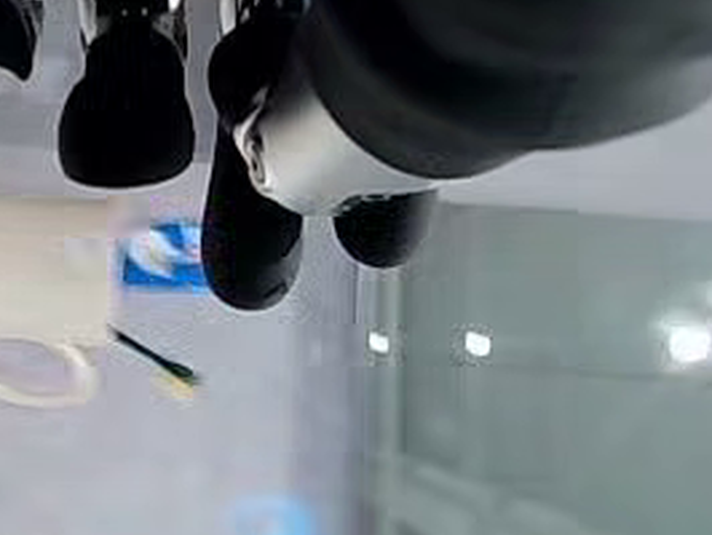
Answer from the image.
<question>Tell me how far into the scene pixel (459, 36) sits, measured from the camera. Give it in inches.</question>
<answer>2.5</answer>
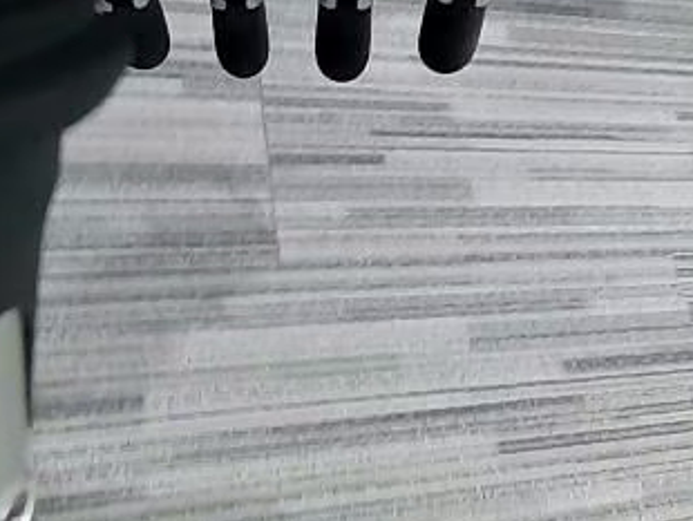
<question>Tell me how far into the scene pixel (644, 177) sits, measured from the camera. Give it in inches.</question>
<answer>33.8</answer>
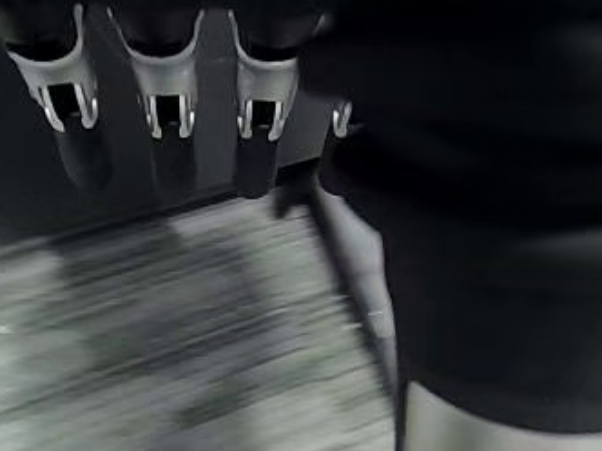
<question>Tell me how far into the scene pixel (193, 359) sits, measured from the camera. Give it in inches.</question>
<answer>24.5</answer>
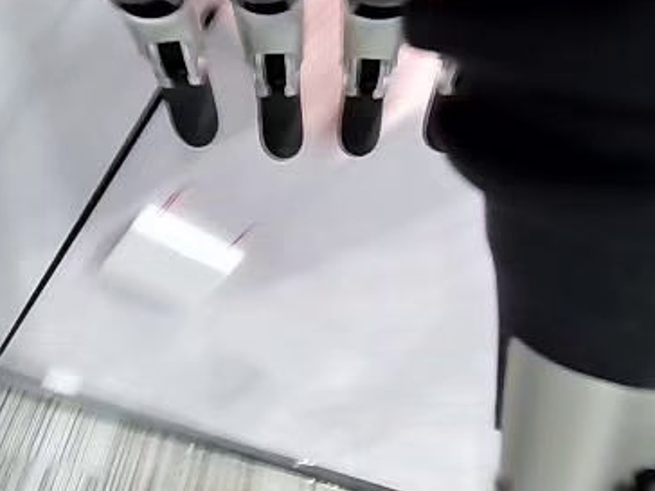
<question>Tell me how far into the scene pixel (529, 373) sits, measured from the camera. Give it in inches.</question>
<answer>3.5</answer>
